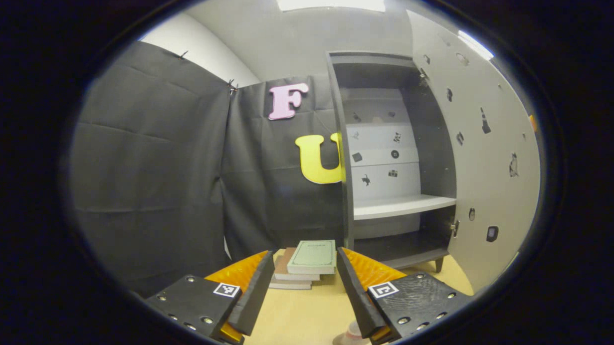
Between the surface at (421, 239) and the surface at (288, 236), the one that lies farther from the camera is the surface at (288, 236).
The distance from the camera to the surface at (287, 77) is 1149 millimeters.
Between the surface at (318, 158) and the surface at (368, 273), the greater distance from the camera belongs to the surface at (318, 158).
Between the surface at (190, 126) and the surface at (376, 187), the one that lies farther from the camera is the surface at (190, 126).
